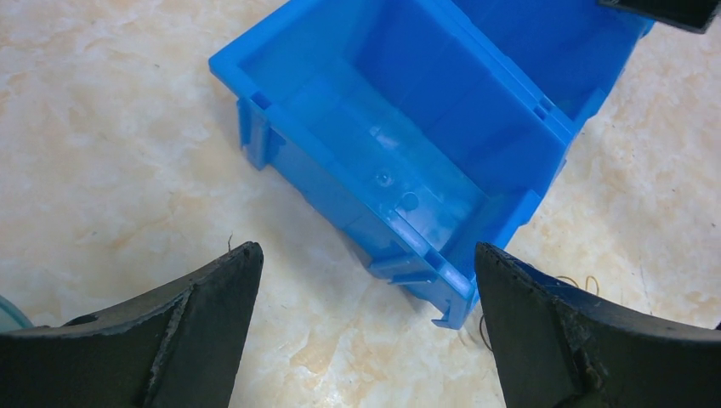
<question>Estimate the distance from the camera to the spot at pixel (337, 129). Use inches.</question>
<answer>13.3</answer>
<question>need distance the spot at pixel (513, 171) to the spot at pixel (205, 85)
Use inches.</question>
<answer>10.7</answer>
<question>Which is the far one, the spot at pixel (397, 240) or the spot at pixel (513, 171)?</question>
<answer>spot at pixel (513, 171)</answer>
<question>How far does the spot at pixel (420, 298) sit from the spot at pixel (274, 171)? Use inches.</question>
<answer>6.6</answer>
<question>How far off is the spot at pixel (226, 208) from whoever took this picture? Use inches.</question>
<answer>11.6</answer>
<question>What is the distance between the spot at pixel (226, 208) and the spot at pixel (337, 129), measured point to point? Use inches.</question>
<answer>4.7</answer>
